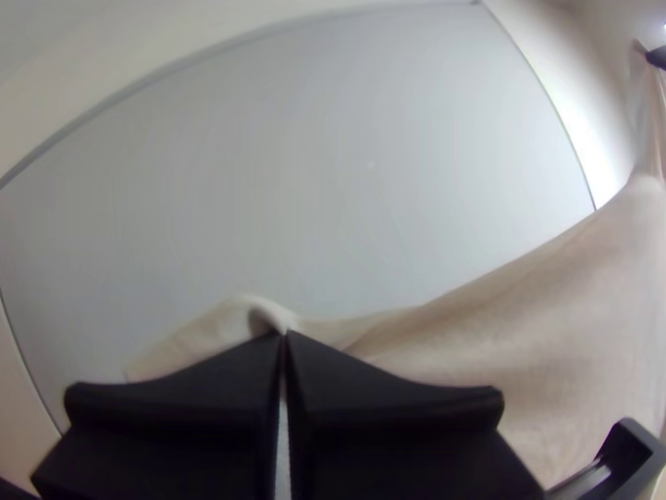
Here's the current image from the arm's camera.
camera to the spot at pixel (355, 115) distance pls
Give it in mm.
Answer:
721
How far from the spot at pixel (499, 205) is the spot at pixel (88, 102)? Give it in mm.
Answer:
1140
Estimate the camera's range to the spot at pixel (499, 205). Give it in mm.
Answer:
777
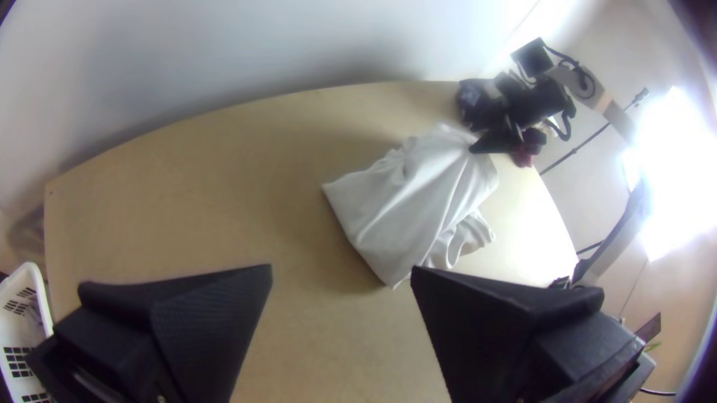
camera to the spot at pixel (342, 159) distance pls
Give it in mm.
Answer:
435
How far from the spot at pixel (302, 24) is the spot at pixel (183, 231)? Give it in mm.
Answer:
459
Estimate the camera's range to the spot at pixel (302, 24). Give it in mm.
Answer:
439
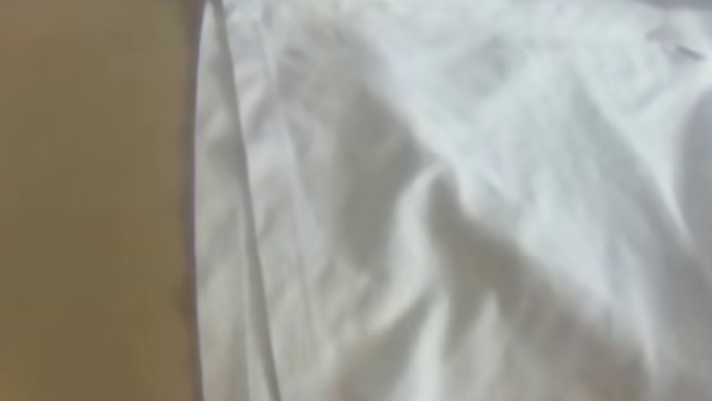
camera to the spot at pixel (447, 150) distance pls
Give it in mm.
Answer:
346
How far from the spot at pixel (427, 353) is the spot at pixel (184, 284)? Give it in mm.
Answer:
136
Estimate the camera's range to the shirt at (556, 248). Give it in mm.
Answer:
324
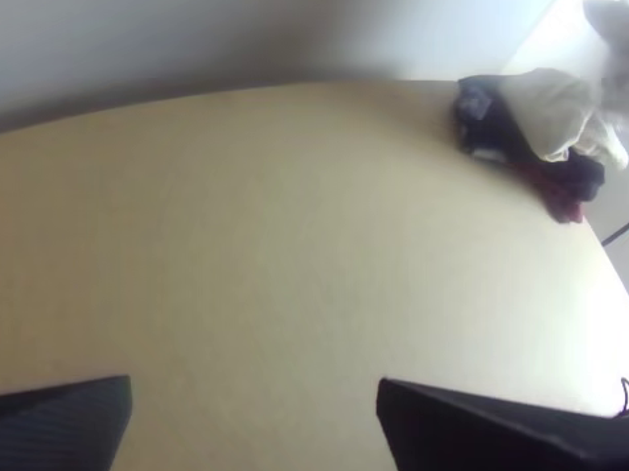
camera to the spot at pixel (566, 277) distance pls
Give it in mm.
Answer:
657
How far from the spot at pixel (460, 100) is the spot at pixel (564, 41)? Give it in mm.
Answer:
775
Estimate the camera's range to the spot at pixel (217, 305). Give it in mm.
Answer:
411
